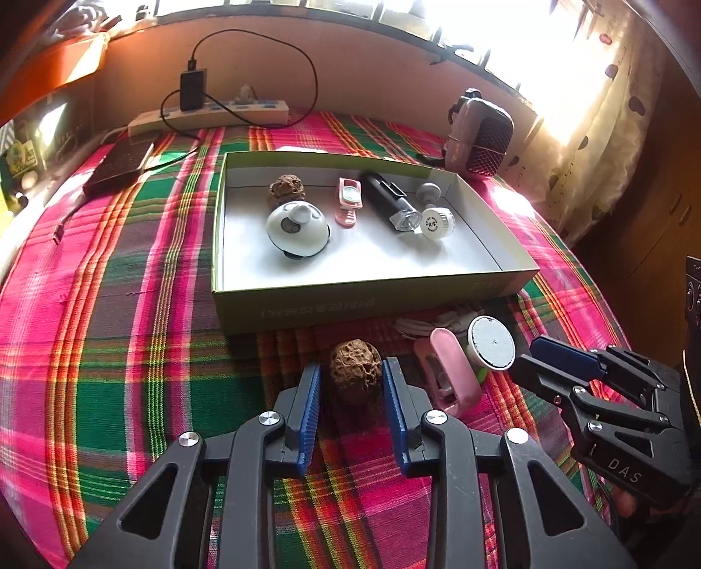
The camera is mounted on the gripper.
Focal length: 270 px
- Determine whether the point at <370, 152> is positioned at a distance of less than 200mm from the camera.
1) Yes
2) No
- 2) No
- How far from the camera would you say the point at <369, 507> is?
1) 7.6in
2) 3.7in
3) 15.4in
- 2) 3.7in
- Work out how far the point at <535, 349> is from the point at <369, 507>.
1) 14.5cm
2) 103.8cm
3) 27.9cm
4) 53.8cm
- 1) 14.5cm
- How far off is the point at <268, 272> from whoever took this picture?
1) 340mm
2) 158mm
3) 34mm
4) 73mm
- 2) 158mm
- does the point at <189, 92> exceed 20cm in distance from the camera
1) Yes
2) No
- 1) Yes
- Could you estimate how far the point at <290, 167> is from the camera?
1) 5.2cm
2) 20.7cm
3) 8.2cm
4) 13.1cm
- 2) 20.7cm
